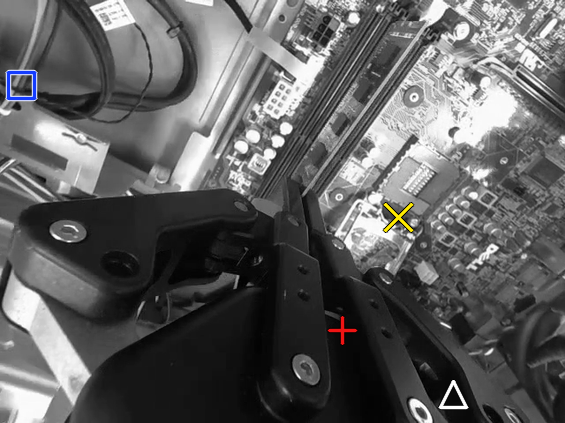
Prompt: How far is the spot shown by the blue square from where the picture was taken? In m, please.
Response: around 0.152 m

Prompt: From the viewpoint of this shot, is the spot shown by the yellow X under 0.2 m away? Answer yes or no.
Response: no

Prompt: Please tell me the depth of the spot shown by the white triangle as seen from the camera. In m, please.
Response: around 0.083 m

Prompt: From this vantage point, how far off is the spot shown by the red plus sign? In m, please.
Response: around 0.086 m

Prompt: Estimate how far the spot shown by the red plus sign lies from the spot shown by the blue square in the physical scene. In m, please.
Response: around 0.168 m

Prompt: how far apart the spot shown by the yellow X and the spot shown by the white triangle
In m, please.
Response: around 0.164 m

